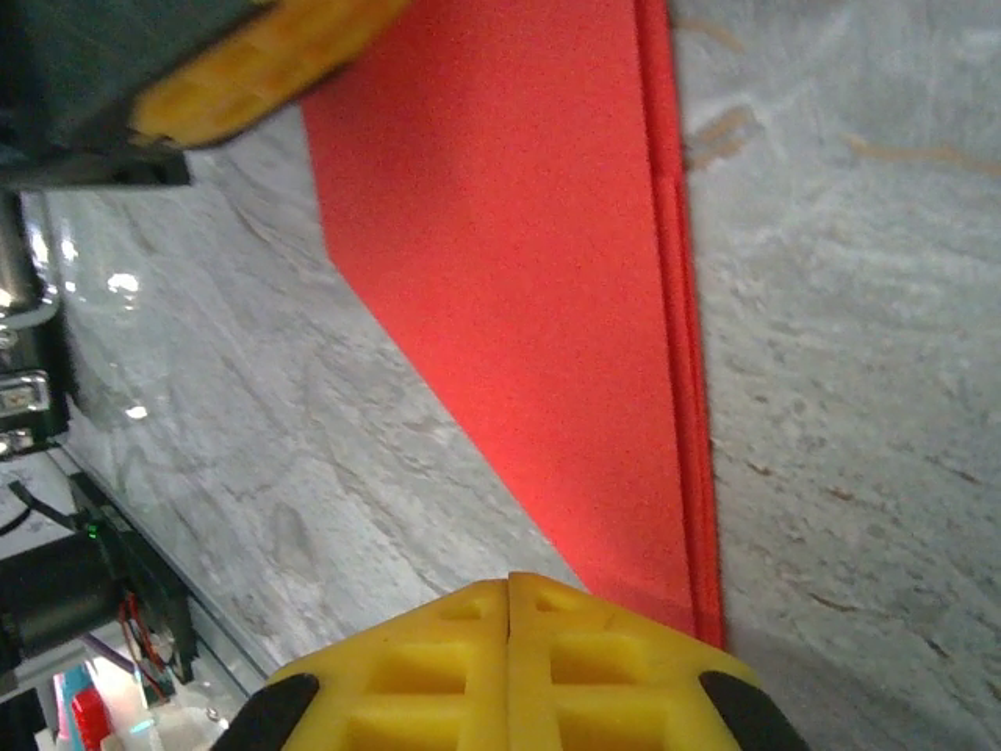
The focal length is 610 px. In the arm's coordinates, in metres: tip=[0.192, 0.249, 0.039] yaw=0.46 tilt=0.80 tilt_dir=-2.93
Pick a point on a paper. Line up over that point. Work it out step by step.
Paper: pixel (532, 282)
Spot straight below the gripper: (605, 544)
Gap right in the image ≈ -0.016 m
Gap up in the image ≈ 0.047 m
Image right, in the arm's axes = (cos(yaw), sin(yaw)) = (cos(0.46), sin(0.46)) = (0.896, 0.444)
Image up, in the arm's axes = (-sin(yaw), cos(yaw)) = (-0.444, 0.896)
Move = gap right × image right + gap up × image up = -0.016 × (0.896, 0.444) + 0.047 × (-0.444, 0.896) = (-0.035, 0.035) m
New position = tip + move = (0.192, 0.249) + (-0.035, 0.035) = (0.157, 0.284) m
Length of the move = √((-0.035)² + 0.035²) = 0.049 m
Already lined up (within 0.02 m)? 0.049 ≥ 0.02, so no
